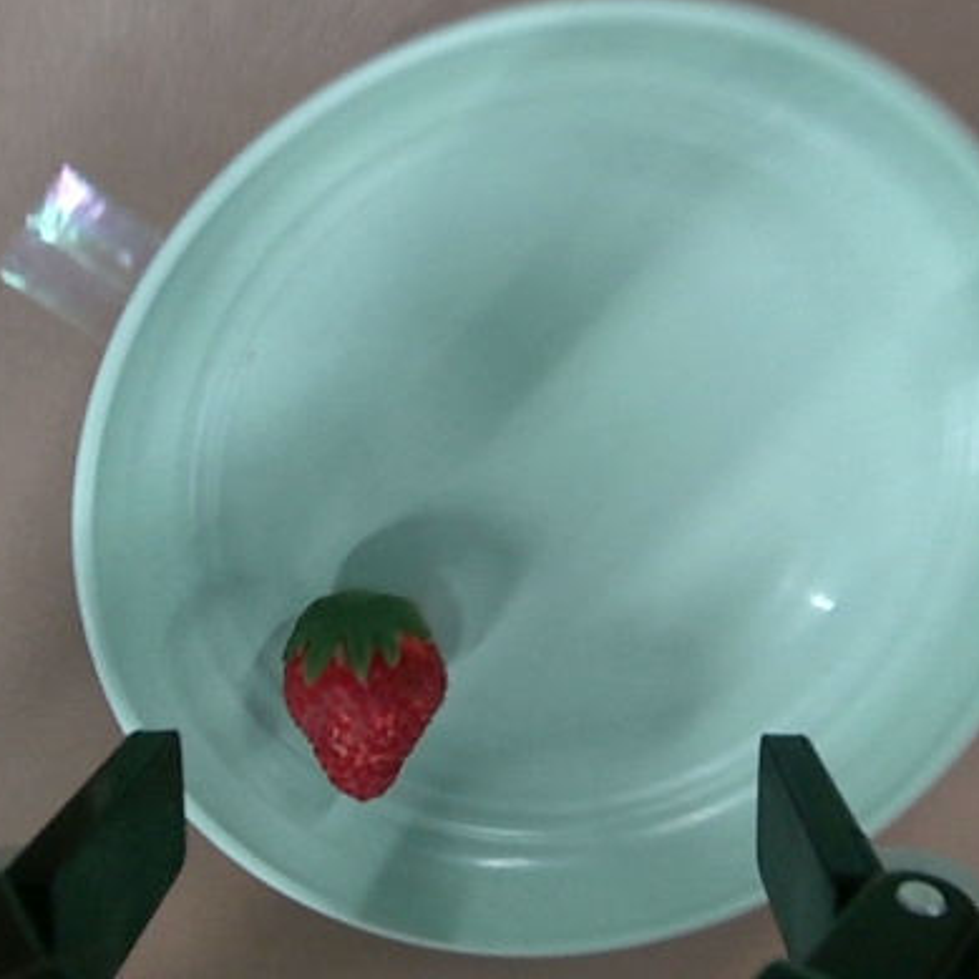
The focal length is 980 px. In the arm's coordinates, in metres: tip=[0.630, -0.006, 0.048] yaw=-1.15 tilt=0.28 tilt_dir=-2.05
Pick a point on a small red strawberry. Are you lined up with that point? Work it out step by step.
Small red strawberry: pixel (363, 665)
Where the gripper would land: (448, 611)
Offset right in the image ≈ -0.017 m
Offset up in the image ≈ 0.006 m (measured in the arm's xy plane; from this camera angle, the point appears below the landing spot)
Image right, in the arm's axes = (cos(yaw), sin(yaw)) = (cos(-1.15), sin(-1.15)) = (0.408, -0.913)
Image up, in the arm's axes = (-sin(yaw), cos(yaw)) = (0.913, 0.408)
Move = offset right * image right + offset up * image up = -0.017 * (0.408, -0.913) + 0.006 * (0.913, 0.408) = (-0.001, 0.018) m
New position = tip + move = (0.630, -0.006) + (-0.001, 0.018) = (0.629, 0.012) m
Length of the move = sqrt((-0.001)^2 + 0.018^2) = 0.018 m
Lined up (within 0.02 m)? 0.018 < 0.02, so yes
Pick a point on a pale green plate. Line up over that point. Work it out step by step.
Pale green plate: pixel (620, 330)
Where the gripper would land: (448, 611)
Offset right in the image ≈ 0.039 m
Offset up in the image ≈ 0.059 m
Image right, in the arm's axes = (cos(yaw), sin(yaw)) = (cos(-1.15), sin(-1.15)) = (0.408, -0.913)
Image up, in the arm's axes = (-sin(yaw), cos(yaw)) = (0.913, 0.408)
Move = offset right * image right + offset up * image up = 0.039 * (0.408, -0.913) + 0.059 * (0.913, 0.408) = (0.070, -0.012) m
New position = tip + move = (0.630, -0.006) + (0.070, -0.012) = (0.700, -0.018) m
Length of the move = sqrt(0.070^2 + (-0.012)^2) = 0.071 m
Lined up before the move (within 0.02 m)? 0.071 >= 0.02, so no
